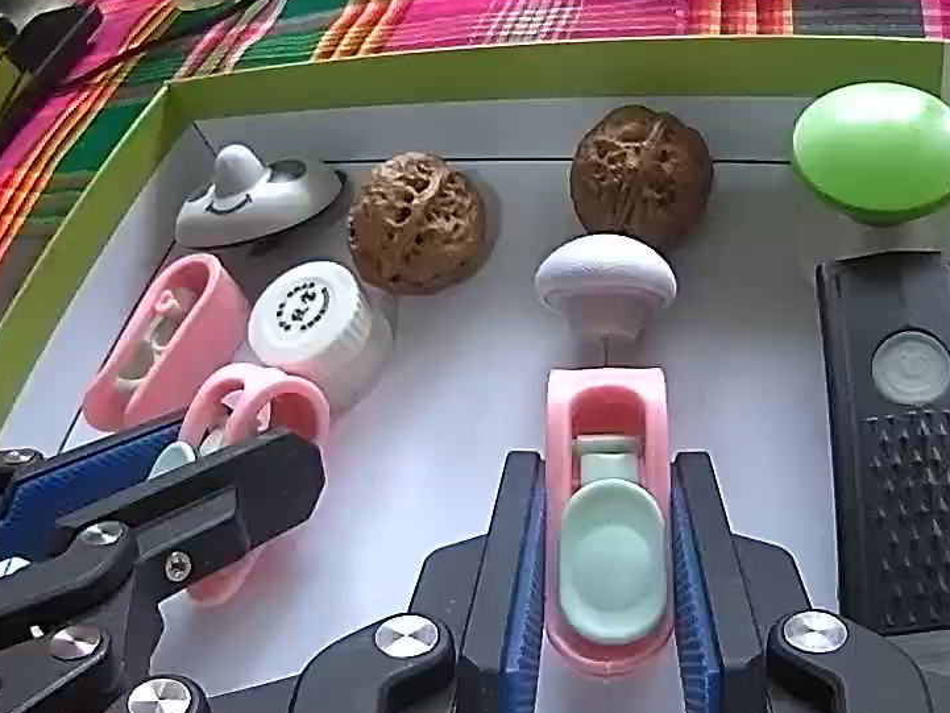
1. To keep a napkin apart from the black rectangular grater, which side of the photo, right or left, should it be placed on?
left
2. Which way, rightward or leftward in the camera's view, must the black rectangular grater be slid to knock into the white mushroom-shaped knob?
leftward
